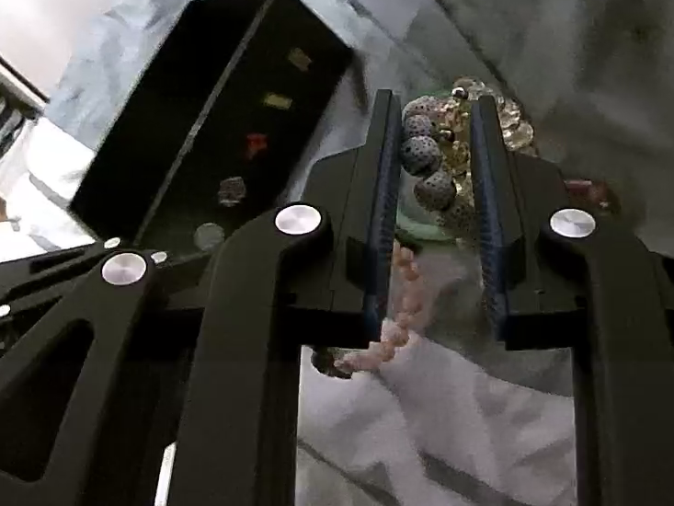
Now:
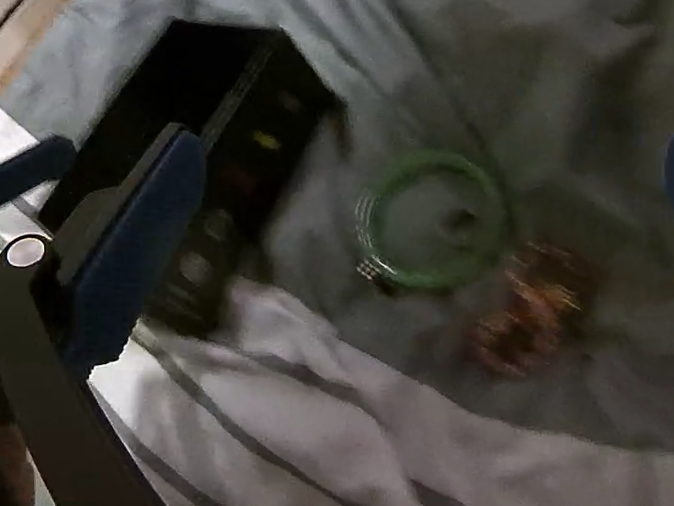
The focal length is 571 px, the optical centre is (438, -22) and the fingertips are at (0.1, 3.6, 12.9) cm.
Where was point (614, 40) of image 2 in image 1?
out of view
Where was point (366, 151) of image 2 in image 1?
[382, 99]
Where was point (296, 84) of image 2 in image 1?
[309, 41]
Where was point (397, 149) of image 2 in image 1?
[413, 92]
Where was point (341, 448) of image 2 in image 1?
[356, 423]
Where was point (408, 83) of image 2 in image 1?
[418, 21]
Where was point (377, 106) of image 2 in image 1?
[391, 52]
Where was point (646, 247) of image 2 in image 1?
out of view
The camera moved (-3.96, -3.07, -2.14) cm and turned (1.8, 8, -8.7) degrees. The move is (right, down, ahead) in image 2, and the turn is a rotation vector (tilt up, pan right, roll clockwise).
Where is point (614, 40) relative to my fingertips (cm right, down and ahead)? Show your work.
Same point in image 1: out of view, so can't triangulate
Depth ~ 27.1 cm
Right of the camera ~ 8.7 cm
Down from the camera ~ 3.1 cm
From the fingertips = (right, down, depth) - fingertips = (8.7, 3.1, 27.1) - (0.1, 3.6, 12.9) = (8.6, -0.5, 14.2) cm
If I closed now, would that point be between the fingertips? no
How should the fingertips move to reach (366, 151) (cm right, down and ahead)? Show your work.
Same point in image 1: (382, 99)
Lens distortion: small
Without the rotation = (382, 99) rotated by (-1.8, -8, 8.7) degrees = (280, 105)
Disparity in x = 280 - 366 = -86 px
Pixels from centre = 280 - 438 = -158 px
Depth = (focal length * move right - pixels from centre * move ahead) / disparity = (571 * (-3.96) - (-158) * (-2.14)) / (-86) = (-2261.16 - 338.12) / (-86) = -2599.28 / (-86) = 30.2 cm
Right of the camera ~ -3.9 cm
Down from the camera ~ 9.5 cm
From the fingertips = (right, down, depth) - fingertips = (-3.9, 9.5, 30.2) - (0.1, 3.6, 12.9) = (-4.0, 5.9, 17.3) cm
If I closed now, would that point be between the fingertips? no
